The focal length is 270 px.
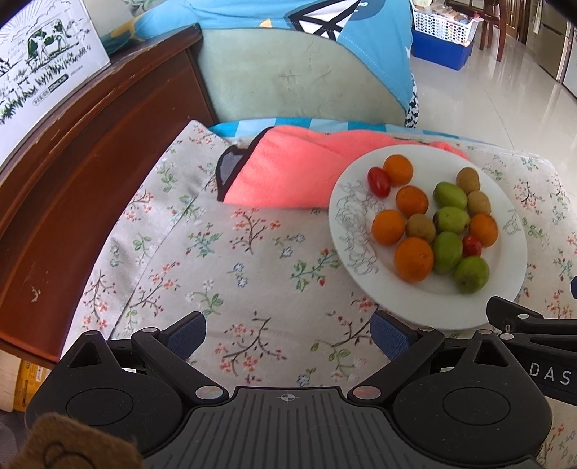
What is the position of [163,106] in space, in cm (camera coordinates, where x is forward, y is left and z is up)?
(29.9, 16.9, 19.3)

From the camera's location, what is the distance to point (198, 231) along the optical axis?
0.280 metres

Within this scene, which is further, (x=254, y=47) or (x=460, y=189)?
(x=254, y=47)

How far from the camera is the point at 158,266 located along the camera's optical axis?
10.34 inches

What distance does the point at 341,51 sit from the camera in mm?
274

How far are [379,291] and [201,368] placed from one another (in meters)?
0.156

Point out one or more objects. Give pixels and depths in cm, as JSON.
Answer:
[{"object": "wooden cabinet", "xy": [72, 173], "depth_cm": 19.9}, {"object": "flowery cloth", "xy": [230, 266], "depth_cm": 24.5}, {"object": "white plate", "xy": [508, 202], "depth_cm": 21.5}]

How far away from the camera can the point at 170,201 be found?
11.54 inches

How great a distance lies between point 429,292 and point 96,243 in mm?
336

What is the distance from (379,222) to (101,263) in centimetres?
27.8

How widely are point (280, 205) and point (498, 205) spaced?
235 mm

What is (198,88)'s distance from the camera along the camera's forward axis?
0.356 meters

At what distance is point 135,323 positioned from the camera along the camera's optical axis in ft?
0.758

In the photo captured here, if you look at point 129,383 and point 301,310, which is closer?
point 129,383

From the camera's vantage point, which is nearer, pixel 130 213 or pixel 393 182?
pixel 393 182

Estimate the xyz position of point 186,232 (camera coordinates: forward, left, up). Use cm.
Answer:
(28.2, 11.2, 1.8)

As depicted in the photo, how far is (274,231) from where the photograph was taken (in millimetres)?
260

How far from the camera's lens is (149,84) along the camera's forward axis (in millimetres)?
261
